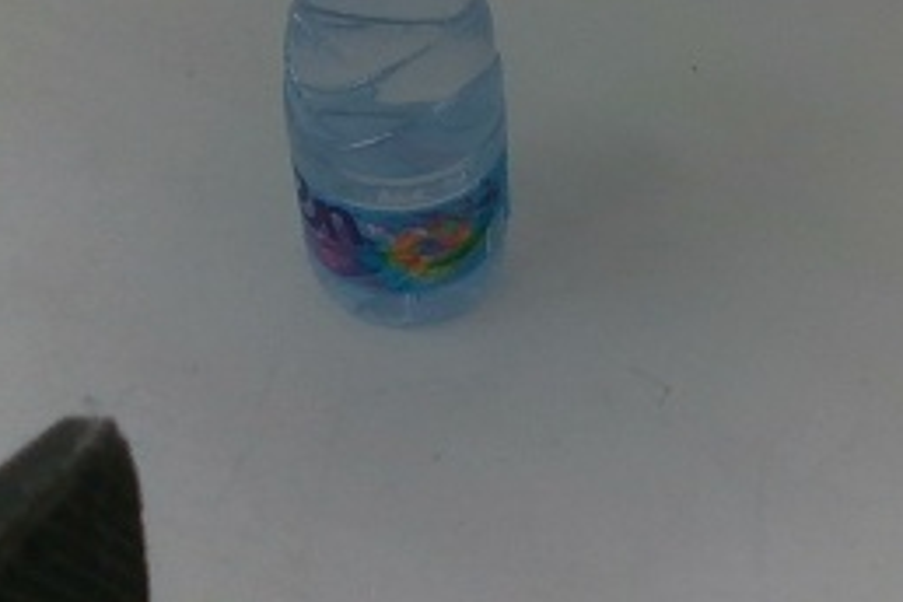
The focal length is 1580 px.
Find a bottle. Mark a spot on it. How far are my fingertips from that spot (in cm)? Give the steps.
Where the fingertips would meet: at (616, 550), depth ≈ 11.9 cm
Bottle: at (390, 29), depth ≈ 42.3 cm
Ahead = object depth − fingertip depth = 42.3 − 11.9 = 30.4 cm
Right of the fingertips ≈ -4.2 cm
Down from the fingertips ≈ -5.7 cm
Straight-line distance = √(ahead² + right² + down²) = √(30.4² + (-4.2)² + (-5.7)²) = 31.2 cm
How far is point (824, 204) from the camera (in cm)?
54.9
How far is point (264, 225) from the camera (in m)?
0.533
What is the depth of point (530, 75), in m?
0.590
